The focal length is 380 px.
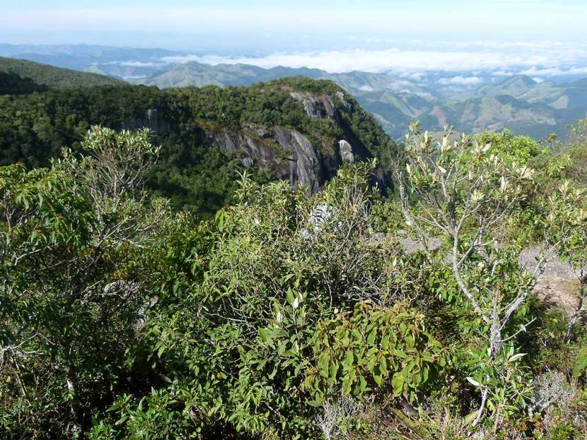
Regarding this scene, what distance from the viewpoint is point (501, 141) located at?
17.6 m

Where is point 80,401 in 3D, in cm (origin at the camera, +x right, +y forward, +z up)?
(-304, 545, -260)

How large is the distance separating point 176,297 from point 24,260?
1874 millimetres

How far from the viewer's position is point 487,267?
4839 mm

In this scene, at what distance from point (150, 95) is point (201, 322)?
72489mm

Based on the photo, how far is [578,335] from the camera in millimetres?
6599

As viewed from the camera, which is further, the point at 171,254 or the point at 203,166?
the point at 203,166

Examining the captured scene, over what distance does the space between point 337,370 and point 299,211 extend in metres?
2.45

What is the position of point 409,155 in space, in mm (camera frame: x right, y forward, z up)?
(1346, 4386, 745)

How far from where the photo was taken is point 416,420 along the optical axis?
4.05 m

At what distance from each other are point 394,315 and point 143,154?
19.3 feet

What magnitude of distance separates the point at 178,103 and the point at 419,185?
76501mm

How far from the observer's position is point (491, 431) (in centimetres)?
362

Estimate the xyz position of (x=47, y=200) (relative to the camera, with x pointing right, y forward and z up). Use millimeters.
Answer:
(-2467, 3827, 198)

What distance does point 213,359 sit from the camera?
14.6 ft

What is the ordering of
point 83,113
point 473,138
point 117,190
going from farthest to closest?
1. point 83,113
2. point 117,190
3. point 473,138

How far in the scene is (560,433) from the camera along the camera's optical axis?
11.8 feet

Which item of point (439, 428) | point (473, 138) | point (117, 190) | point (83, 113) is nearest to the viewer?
point (439, 428)

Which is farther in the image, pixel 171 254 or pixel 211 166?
pixel 211 166

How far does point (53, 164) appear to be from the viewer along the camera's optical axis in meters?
5.99

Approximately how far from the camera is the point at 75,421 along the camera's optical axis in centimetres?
499

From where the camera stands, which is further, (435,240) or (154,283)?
(435,240)

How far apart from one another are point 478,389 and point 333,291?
1.98m
